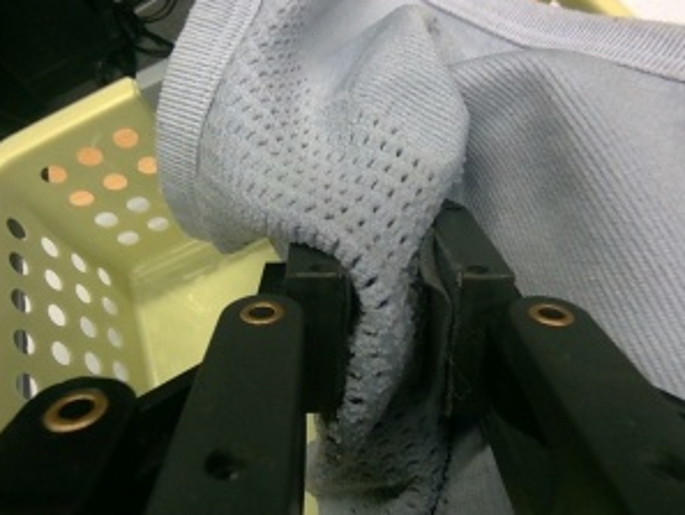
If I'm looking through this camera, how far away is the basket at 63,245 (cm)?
Seen from the camera, the basket at 63,245 lies at a depth of 20 centimetres.
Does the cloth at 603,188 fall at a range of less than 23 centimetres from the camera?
Yes
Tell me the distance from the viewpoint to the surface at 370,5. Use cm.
The surface at 370,5 is at a depth of 14 centimetres.
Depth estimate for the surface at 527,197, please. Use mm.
The surface at 527,197 has a depth from the camera of 110 millimetres.
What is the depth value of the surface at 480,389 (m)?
The estimated depth of the surface at 480,389 from the camera is 0.08 metres.
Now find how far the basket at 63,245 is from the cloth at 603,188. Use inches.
The actual distance between the cloth at 603,188 and the basket at 63,245 is close to 7 inches.
